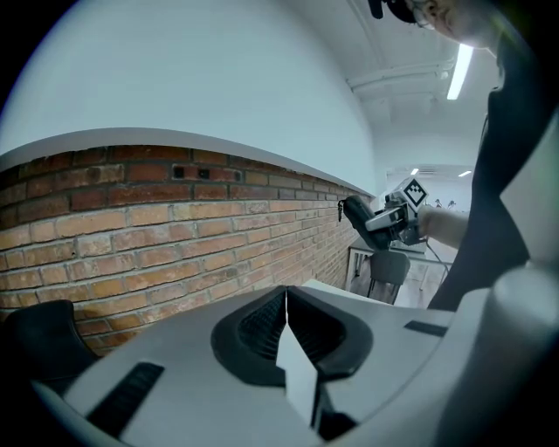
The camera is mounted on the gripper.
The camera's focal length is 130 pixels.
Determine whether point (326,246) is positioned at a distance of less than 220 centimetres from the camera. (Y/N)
Y

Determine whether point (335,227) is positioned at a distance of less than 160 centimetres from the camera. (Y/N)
Y

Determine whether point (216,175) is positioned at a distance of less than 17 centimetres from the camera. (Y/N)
N

